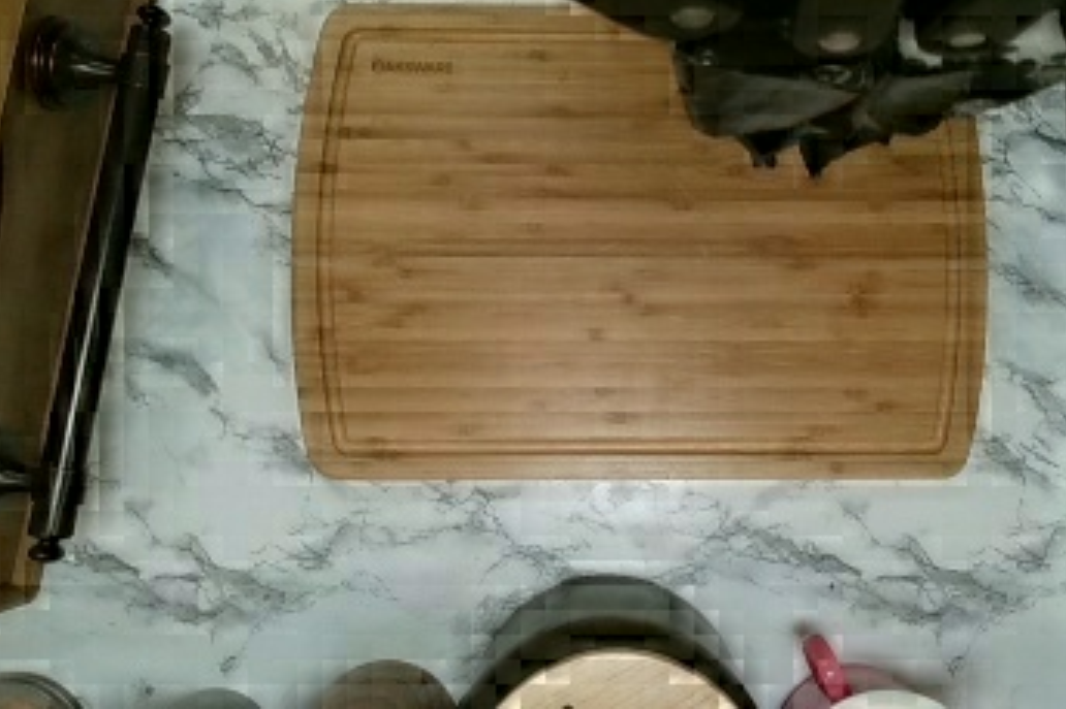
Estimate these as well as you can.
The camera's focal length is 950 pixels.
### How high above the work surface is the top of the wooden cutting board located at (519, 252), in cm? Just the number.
2.2

